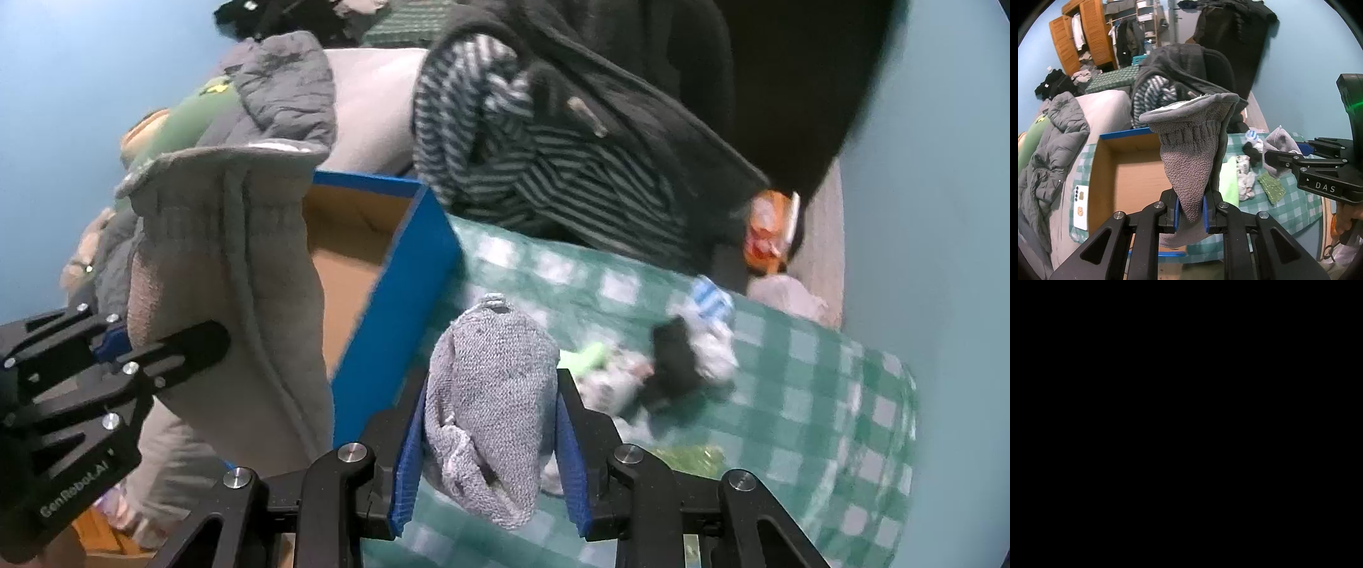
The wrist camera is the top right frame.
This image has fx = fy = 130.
depth reading for the grey fleece mitten seen at [1192, 155] = 3.4 inches
additional distance the spot at pixel [1157, 81] beyond the sock seen at [1280, 149] = 12.0 inches
distance from camera to the lime cloth seen at [1228, 178] = 13.3 inches
nearest to cam (the green sponge seen at [1271, 187]|the spot at pixel [1163, 124]) = the spot at pixel [1163, 124]
distance between the sock seen at [1280, 149] and the green sponge seen at [1271, 187] = 10.4 inches
